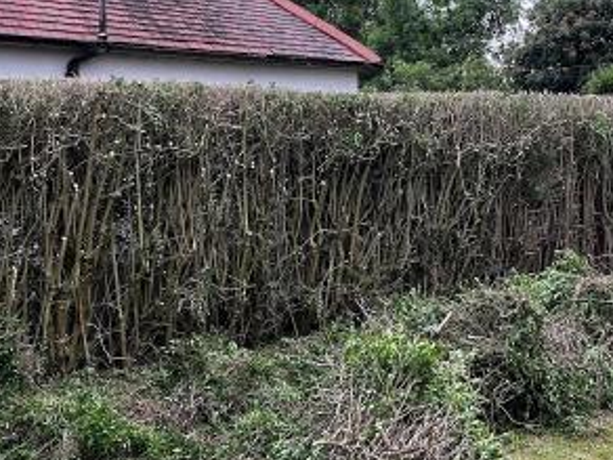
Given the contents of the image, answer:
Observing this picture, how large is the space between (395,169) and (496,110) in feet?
4.57

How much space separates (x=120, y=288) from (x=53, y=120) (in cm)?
121

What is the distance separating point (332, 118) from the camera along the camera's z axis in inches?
276

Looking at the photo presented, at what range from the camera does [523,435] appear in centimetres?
527

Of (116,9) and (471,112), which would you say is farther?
(116,9)

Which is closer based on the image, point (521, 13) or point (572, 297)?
point (572, 297)

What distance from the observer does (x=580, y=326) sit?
6.07m

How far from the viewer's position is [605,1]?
46.9 feet

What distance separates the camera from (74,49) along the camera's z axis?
960cm

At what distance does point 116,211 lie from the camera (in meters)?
5.97

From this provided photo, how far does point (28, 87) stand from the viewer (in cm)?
544

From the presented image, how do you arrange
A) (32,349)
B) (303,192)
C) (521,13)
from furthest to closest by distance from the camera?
(521,13) > (303,192) > (32,349)

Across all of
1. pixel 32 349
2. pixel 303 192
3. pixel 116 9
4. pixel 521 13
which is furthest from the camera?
pixel 521 13

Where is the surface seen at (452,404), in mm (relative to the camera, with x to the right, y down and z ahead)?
(653, 772, 4009)

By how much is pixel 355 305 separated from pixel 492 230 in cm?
185

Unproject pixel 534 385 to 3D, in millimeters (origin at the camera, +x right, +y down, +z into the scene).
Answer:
(1388, 943, 5429)

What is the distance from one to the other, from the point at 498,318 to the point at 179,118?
2496 millimetres

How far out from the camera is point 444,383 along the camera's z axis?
13.7 feet

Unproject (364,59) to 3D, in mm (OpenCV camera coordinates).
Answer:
(812, -2386, 12420)

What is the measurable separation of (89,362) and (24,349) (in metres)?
0.50

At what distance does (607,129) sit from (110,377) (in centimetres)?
600

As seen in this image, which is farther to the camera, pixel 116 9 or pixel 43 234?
pixel 116 9

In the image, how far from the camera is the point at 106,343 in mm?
6101
